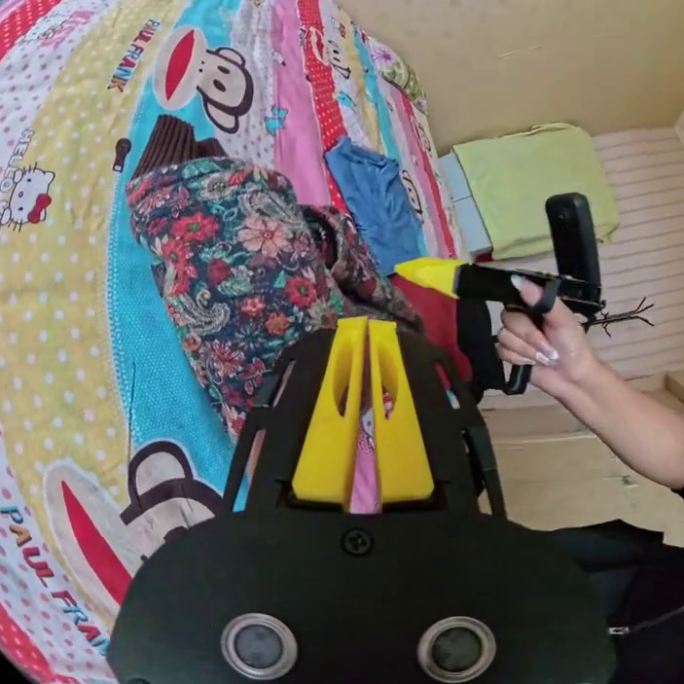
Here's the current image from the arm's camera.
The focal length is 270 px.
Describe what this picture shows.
A gripper with yellow fingertips points toward a colorful cartoon-print bed with clothes on it, while a person's hand at the right holds another yellow-tipped gripper.
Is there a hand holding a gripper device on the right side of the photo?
Yes, there is.
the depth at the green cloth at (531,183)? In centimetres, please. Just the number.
125.8
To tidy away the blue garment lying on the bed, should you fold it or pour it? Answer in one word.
Fold
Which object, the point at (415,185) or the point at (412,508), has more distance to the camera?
point at (415,185)
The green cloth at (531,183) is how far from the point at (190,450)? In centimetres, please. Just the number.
196.6
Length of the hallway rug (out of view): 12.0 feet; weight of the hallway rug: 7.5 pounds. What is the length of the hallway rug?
The hallway rug is 12.0 feet long.
